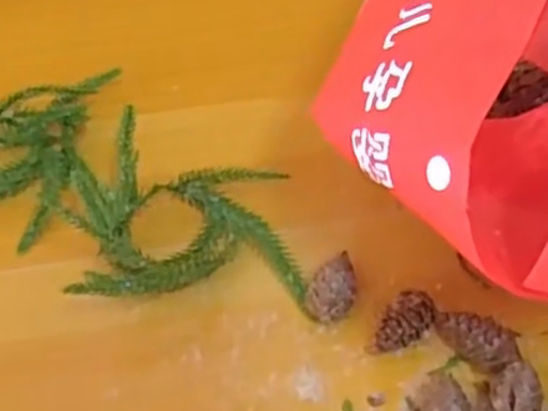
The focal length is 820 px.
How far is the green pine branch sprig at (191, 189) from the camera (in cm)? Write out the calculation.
Edge pixels: (64, 288), (305, 288)
Actual span ≈ 12.3 cm
Apparent span = 305 - 64 = 241 px
Depth = focal length · actual span / apparent span = 820 · 12.3 / 241 = 41.9 cm
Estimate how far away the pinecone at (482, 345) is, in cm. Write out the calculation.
Edge pixels: (438, 312), (515, 361)
Actual span ≈ 4.2 cm
Apparent span = √((515 - 438)² + (361 - 312)²) = 91 px
Depth = focal length · actual span / apparent span = 820 · 4.2 / 91 = 37.8 cm
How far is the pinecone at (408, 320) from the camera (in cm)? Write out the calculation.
Edge pixels: (428, 294), (376, 351)
Actual span ≈ 3.6 cm
Apparent span = √((428 - 376)² + (351 - 294)²) = 77 px
Depth = focal length · actual span / apparent span = 820 · 3.6 / 77 = 38.3 cm
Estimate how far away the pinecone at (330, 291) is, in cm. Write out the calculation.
Edge pixels: (335, 255), (335, 322)
Actual span ≈ 3.3 cm
Apparent span = 322 - 255 = 67 px
Depth = focal length · actual span / apparent span = 820 · 3.3 / 67 = 40.4 cm
